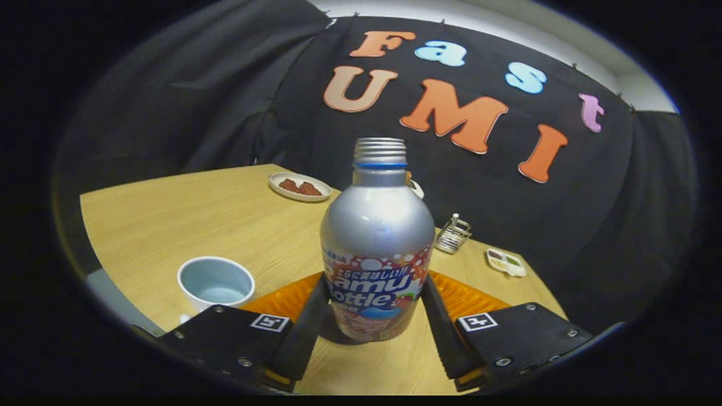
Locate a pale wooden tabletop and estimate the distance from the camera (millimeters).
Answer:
[201,216], 367 millimeters

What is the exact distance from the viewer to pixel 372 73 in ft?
2.703

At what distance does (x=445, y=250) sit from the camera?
24.00 inches

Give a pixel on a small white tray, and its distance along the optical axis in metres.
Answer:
(506, 262), 0.618 metres

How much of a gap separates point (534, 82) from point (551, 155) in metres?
0.387

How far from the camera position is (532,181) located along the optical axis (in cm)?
66.4

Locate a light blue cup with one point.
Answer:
(216, 282)

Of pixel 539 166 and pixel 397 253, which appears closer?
pixel 397 253

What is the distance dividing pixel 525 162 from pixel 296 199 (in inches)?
34.16

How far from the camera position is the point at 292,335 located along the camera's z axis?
7.3 cm

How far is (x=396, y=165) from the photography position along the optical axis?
0.108m

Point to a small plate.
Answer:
(299, 187)

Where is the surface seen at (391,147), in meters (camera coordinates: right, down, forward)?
(0.016, -0.032, 0.107)

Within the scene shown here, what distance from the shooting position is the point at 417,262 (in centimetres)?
11.1

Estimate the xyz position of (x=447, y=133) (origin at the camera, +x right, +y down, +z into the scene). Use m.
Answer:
(0.335, -0.308, 0.763)

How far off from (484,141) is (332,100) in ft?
2.324

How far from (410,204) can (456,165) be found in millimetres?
762

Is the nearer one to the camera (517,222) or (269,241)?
(269,241)

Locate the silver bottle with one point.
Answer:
(377, 243)

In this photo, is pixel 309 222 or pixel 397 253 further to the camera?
pixel 309 222

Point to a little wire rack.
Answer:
[453,235]

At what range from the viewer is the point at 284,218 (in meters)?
0.524

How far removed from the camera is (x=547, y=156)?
62.0 cm
